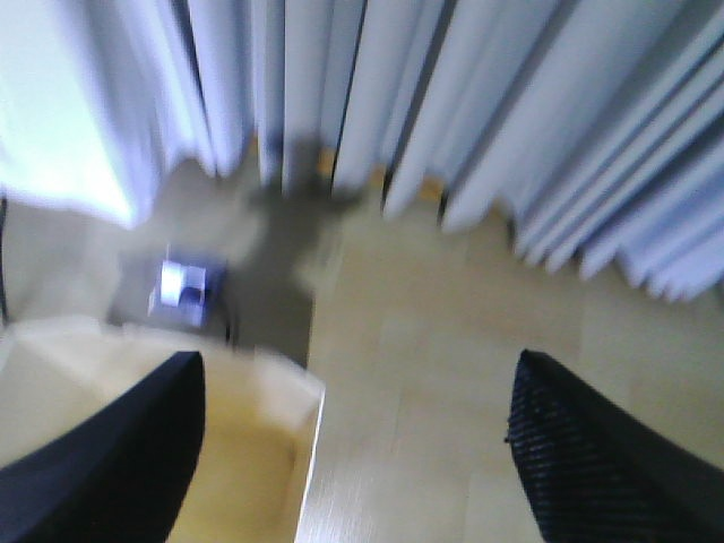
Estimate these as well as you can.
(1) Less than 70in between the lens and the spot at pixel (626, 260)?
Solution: yes
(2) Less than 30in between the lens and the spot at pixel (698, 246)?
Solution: no
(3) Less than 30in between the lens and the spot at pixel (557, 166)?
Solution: no
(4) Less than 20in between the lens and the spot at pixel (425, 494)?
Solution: no
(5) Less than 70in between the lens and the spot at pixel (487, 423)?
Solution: yes
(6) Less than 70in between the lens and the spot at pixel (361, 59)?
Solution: yes
